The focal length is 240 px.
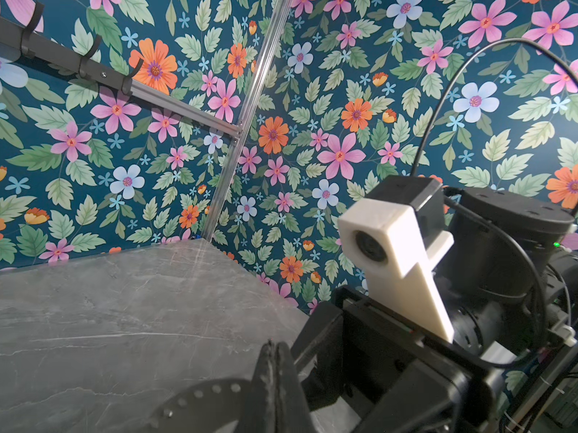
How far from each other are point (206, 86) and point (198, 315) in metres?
0.592

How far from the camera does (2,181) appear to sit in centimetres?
41.1

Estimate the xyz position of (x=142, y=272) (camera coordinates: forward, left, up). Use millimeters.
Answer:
(601, 376, -134)

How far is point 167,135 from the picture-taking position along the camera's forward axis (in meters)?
0.658

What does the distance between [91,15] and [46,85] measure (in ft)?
0.470

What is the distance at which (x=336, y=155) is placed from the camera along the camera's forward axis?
768mm

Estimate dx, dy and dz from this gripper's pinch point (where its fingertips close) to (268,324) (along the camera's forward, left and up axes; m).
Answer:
(0.540, 0.050, -0.213)

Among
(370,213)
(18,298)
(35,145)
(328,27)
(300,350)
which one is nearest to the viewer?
(370,213)

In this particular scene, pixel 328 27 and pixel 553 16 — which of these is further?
pixel 328 27

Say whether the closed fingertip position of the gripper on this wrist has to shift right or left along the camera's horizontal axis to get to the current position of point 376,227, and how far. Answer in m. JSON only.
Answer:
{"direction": "right", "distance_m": 0.046}

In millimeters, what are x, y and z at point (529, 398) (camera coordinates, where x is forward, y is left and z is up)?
(574, -544, -386)

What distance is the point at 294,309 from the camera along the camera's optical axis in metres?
0.749

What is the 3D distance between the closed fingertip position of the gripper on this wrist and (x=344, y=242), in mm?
71

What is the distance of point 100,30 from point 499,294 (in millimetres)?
684

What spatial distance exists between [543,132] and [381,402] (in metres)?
0.740

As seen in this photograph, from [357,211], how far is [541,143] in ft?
2.327

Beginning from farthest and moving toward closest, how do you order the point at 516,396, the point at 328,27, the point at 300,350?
the point at 328,27 → the point at 516,396 → the point at 300,350

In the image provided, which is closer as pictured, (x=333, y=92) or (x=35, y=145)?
(x=35, y=145)

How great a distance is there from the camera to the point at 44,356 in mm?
345

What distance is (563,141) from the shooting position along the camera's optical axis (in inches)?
22.13

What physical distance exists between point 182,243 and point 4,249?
412mm

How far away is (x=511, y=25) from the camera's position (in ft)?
1.922

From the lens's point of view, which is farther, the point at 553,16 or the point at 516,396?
the point at 516,396

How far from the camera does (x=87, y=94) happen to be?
1.543ft

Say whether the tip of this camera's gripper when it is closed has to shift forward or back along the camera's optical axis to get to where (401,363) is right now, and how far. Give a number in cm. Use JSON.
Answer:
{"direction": "forward", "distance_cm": 4.9}

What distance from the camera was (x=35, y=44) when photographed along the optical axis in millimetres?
356

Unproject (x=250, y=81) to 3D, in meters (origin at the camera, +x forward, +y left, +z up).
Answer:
(0.841, 0.135, 0.441)
